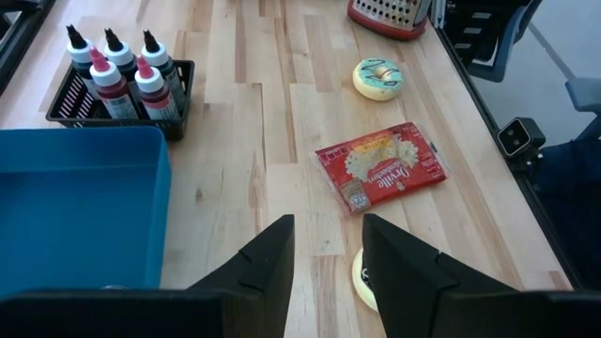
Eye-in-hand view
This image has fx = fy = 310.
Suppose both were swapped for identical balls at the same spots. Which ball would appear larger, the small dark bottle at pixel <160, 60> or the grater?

the small dark bottle

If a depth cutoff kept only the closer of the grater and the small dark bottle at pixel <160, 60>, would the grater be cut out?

yes

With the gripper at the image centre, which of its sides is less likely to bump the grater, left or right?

left

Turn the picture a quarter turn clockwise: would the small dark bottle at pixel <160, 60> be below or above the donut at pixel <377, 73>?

above

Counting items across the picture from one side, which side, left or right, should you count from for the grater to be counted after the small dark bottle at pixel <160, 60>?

left

